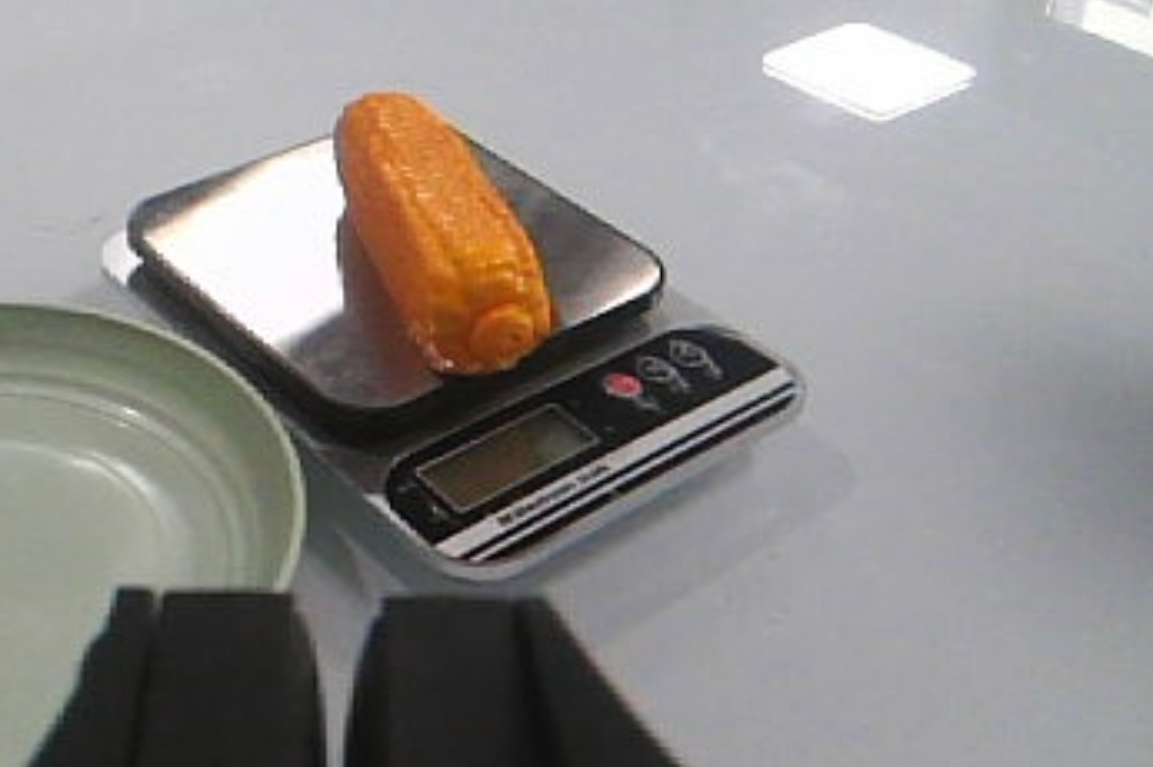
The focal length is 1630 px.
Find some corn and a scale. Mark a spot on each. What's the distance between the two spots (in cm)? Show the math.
Corn: at (451, 251), depth ≈ 45.9 cm
Scale: at (494, 468), depth ≈ 46.3 cm
Difference across the image ≈ 6.3 cm
Depth difference = 46.3 - 45.9 = 0.4 cm
Straight-line distance = sqrt(difference across the image^2 + depth difference^2) = sqrt(6.3^2 + 0.4^2) = 6.3 cm
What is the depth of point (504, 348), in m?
0.456
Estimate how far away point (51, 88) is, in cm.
70.8
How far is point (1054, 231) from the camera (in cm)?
62.4
